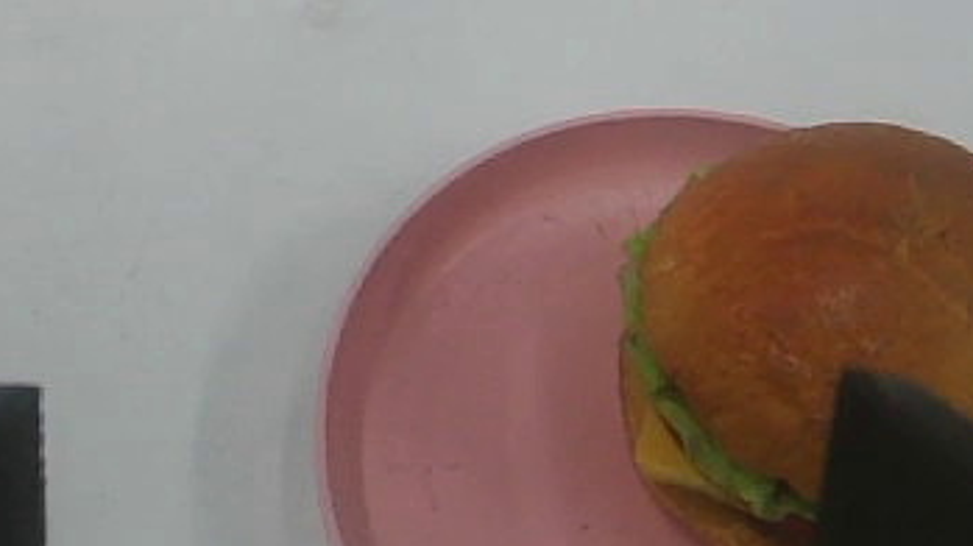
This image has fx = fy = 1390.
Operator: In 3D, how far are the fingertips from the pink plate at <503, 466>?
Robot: 26.6 centimetres
